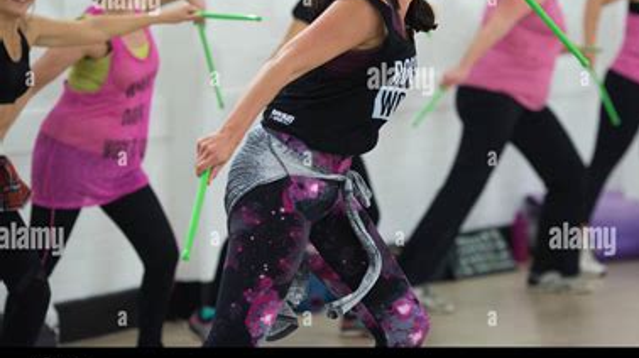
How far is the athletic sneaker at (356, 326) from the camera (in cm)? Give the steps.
Edge pixels: (339, 331), (368, 331)
True size across the view ≈ 10.3 cm
Size in pixels = 368 - 339 = 29 px
Focal length ≈ 2330 px
Distance from the camera = focal length × true size / size in pixels = 2330 × 10.3 / 29 = 827.6 cm
